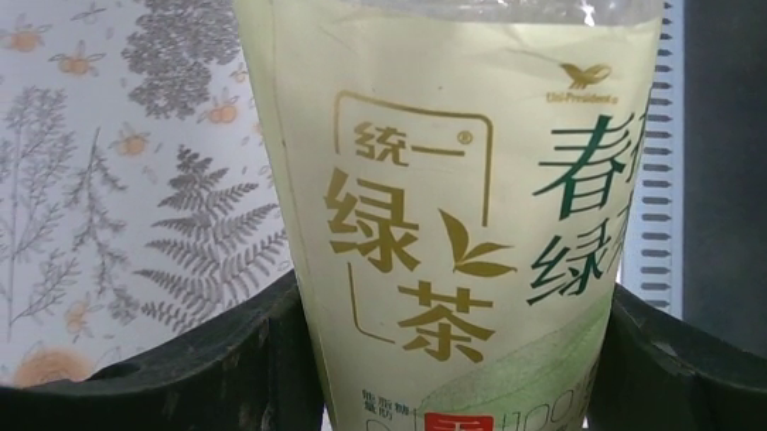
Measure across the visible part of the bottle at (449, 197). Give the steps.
Real size ≈ 5.2 cm
Opposite edges: (279, 197), (630, 197)
Size in pixels = 630 - 279 = 351 px
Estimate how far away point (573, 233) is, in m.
0.075
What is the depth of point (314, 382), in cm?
12.2
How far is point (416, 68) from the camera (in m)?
0.061
